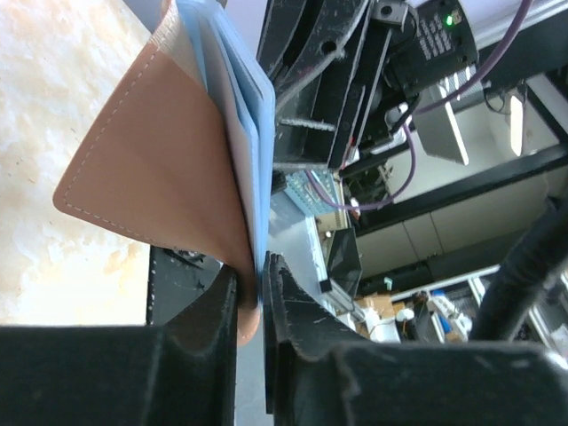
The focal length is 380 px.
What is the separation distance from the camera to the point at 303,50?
193mm

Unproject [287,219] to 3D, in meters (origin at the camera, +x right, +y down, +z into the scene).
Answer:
(0.005, 0.014, 0.806)

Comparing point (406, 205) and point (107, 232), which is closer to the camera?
point (107, 232)

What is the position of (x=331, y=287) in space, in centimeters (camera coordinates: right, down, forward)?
(10.1, 16.3, 84.3)

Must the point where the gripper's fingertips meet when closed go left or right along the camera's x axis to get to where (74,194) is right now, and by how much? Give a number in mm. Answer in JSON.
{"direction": "left", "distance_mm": 54}

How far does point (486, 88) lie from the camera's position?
0.853 metres

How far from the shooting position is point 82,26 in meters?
0.397

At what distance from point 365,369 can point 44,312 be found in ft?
0.893

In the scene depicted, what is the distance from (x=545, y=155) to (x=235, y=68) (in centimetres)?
480.6

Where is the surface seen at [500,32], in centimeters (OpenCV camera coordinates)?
(37.8, -31.8, 69.8)

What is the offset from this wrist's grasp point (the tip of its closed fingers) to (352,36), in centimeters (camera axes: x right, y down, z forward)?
(4.8, -11.4, 6.0)

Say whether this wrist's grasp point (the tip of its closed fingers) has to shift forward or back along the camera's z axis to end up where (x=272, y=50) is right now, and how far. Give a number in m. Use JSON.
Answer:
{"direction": "forward", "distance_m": 0.047}

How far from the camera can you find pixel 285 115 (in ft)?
0.646

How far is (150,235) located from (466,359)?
0.385 feet

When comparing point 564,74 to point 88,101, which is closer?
point 88,101

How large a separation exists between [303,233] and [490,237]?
13.565 ft

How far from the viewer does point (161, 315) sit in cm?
34.7

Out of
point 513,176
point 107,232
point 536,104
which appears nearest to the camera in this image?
point 107,232

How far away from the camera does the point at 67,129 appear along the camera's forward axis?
32.2 centimetres

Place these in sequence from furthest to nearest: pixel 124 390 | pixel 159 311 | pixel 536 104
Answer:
1. pixel 536 104
2. pixel 159 311
3. pixel 124 390

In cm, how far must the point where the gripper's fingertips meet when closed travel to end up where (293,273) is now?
58.0

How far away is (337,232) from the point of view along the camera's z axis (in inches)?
124.97

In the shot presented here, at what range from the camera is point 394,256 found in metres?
4.587

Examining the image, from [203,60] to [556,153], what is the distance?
15.817ft

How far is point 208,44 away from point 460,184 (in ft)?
14.936

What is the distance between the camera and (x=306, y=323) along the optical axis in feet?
0.278

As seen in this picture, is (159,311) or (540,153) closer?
(159,311)
